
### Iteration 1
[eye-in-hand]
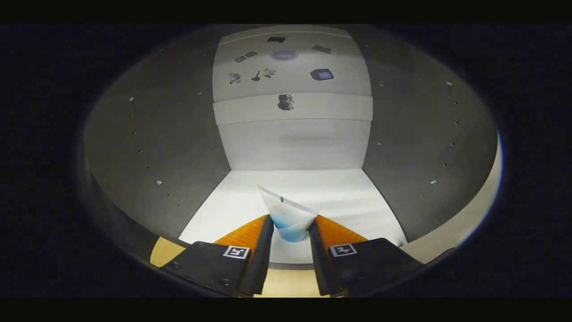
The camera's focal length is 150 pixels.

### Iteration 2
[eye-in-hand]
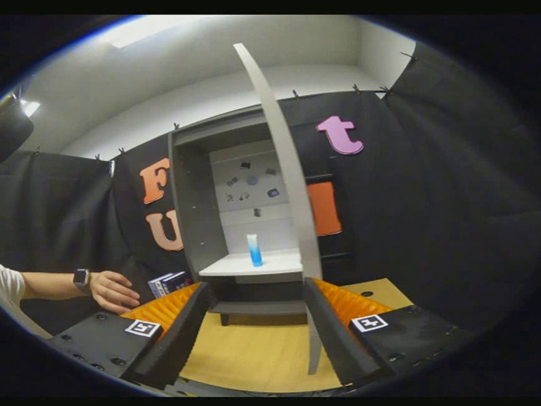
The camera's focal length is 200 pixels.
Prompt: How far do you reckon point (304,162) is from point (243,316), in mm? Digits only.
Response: 786

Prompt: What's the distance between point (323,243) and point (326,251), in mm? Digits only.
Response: 43

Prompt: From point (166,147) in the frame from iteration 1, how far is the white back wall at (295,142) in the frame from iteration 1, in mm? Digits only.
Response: 275

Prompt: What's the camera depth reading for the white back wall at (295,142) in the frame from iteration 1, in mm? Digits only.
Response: 342

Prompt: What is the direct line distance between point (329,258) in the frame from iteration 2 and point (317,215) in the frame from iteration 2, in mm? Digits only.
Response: 237

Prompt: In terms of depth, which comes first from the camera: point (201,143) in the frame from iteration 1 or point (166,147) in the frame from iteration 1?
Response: point (166,147) in the frame from iteration 1

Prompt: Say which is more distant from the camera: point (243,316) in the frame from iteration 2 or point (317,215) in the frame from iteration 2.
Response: point (317,215) in the frame from iteration 2

